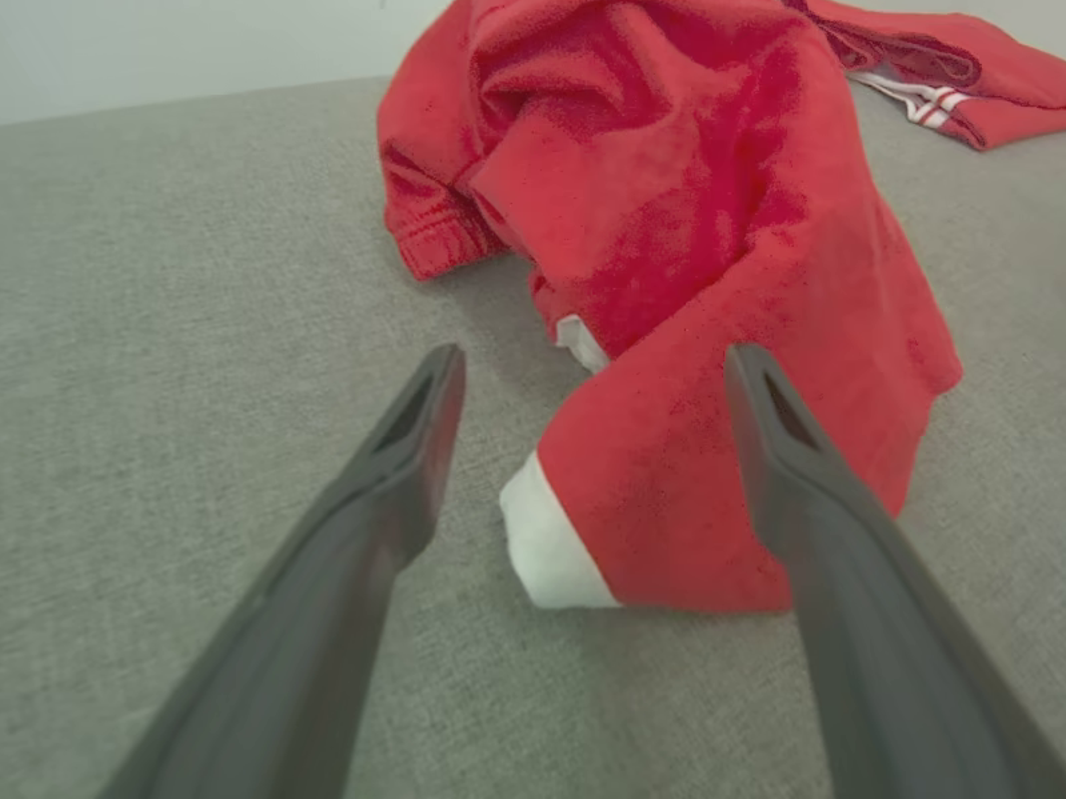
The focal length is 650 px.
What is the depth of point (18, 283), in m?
0.196
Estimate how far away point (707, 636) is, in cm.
14.9
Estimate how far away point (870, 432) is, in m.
0.160
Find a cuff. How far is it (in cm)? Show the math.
Position in the image: (543, 531)
Edge pixels: (507, 482), (578, 607)
Size in pixels = √((578 − 507)² + (607 − 482)²) = 144 px
Physical size ≈ 2.9 cm
Distance = focal length × physical size / size in pixels = 650 × 2.9 / 144 = 13.1 cm
